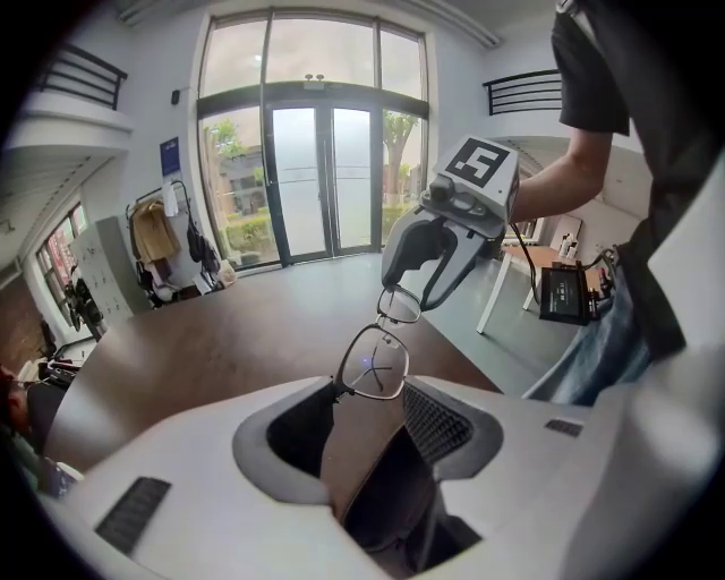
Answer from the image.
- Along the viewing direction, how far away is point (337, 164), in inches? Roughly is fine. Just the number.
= 81
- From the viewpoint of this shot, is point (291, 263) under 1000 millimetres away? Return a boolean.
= False
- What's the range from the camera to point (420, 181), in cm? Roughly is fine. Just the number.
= 247
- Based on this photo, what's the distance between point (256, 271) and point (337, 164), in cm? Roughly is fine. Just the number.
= 197
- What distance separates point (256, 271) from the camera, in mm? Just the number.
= 2393
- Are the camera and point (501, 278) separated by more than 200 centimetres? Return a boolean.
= False
